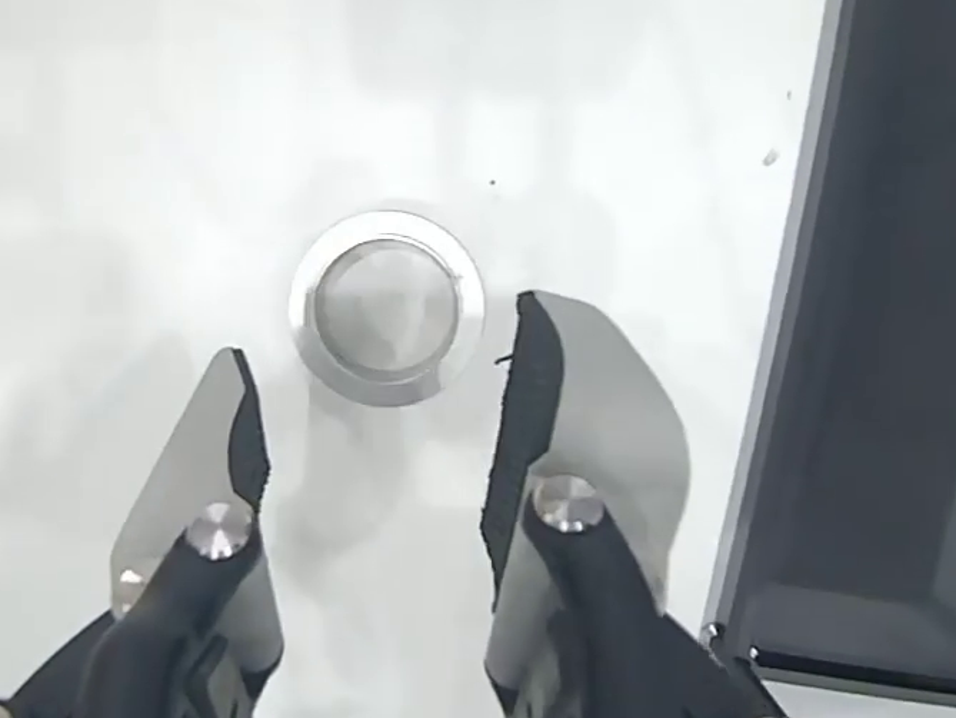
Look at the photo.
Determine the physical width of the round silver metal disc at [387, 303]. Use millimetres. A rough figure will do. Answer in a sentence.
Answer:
The width of the round silver metal disc at [387, 303] is 48 mm.
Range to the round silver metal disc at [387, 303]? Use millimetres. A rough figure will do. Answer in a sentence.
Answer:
The range from the camera to the round silver metal disc at [387, 303] is 179 mm.
